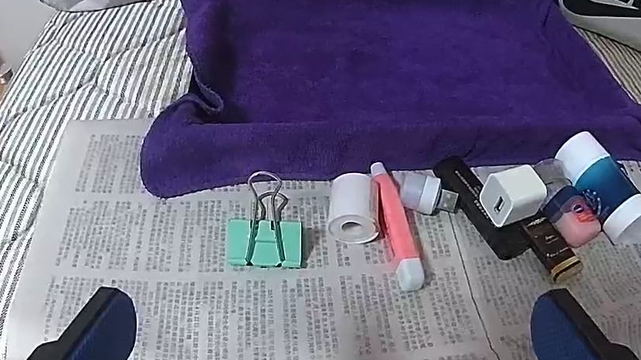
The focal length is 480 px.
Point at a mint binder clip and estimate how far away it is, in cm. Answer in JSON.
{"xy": [266, 239], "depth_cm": 26.0}
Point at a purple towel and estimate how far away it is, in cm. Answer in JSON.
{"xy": [388, 61], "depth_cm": 38.7}
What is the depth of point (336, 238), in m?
0.27
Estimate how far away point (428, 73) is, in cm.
38.0
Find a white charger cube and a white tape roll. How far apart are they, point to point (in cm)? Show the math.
White charger cube: at (510, 196), depth ≈ 25.4 cm
White tape roll: at (354, 208), depth ≈ 26.1 cm
Gap in the image plane ≈ 8.8 cm
Depth gap = 26.1 − 25.4 = 0.7 cm
Straight-line distance = √(gap in the image plane² + depth gap²) = √(8.8² + 0.7²) = 8.8 cm
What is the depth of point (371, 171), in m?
0.30
